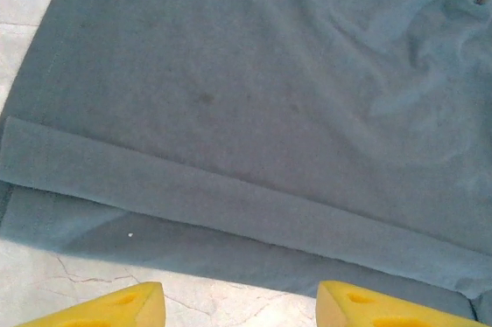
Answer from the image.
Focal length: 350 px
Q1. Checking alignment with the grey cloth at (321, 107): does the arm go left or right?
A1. right

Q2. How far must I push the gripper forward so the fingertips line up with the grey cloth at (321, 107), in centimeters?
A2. 21.5

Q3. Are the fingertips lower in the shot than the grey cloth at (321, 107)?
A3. yes

